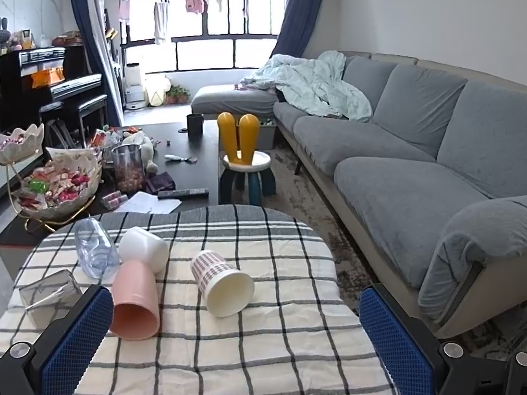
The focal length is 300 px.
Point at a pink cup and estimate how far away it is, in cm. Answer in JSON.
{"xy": [134, 300], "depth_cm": 33.4}
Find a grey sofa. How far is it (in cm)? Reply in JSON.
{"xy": [448, 170], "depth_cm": 110.4}
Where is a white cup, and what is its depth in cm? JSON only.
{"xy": [144, 248], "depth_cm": 44.4}
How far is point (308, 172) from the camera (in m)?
2.02
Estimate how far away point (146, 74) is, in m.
4.35
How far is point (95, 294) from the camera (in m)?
0.10
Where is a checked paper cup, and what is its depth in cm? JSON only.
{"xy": [222, 283], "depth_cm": 37.6}
